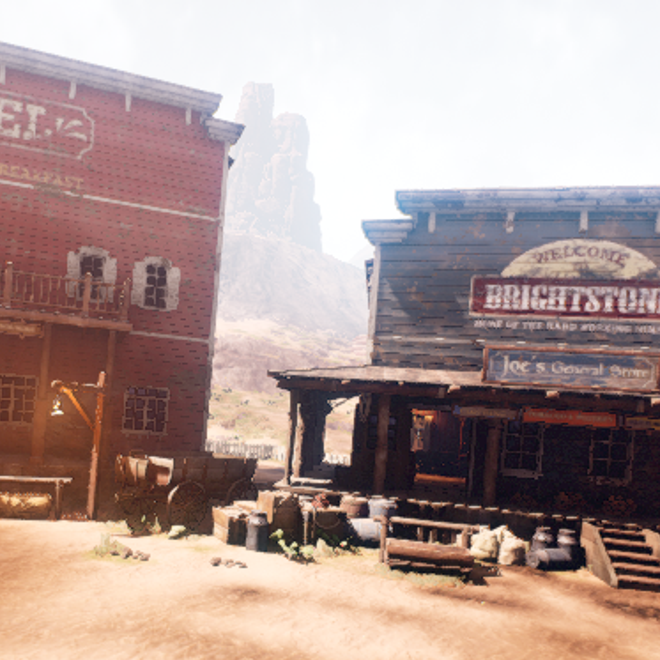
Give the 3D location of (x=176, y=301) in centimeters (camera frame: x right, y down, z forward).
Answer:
(-502, -86, 1802)

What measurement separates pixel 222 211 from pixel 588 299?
36.1 ft

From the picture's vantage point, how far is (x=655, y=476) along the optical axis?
1478 centimetres

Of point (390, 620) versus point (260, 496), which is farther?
point (260, 496)

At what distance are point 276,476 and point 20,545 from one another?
16803mm

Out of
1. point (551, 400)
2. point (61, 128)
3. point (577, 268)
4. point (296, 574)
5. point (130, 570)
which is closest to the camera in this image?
point (130, 570)

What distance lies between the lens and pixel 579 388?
43.7 ft

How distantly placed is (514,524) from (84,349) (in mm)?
12798

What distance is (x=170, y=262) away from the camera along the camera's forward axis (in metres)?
18.1

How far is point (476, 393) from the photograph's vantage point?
44.0 feet

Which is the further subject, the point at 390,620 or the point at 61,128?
the point at 61,128

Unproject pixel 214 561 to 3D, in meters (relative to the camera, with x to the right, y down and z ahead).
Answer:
(-2.05, 4.15, 9.46)

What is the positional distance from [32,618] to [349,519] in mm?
7368

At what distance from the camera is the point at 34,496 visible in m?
11.3

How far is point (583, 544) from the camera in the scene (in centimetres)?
1267

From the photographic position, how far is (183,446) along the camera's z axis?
1754cm

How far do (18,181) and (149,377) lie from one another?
7005 mm

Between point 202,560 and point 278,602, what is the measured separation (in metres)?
2.43

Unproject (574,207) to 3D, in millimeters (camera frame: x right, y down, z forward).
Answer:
(5916, -2870, 15964)

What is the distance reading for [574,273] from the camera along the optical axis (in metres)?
15.8

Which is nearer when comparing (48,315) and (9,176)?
(48,315)

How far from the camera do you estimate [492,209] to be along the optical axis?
52.9 feet

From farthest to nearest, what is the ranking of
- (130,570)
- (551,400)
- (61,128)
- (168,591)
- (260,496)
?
(61,128)
(551,400)
(260,496)
(130,570)
(168,591)
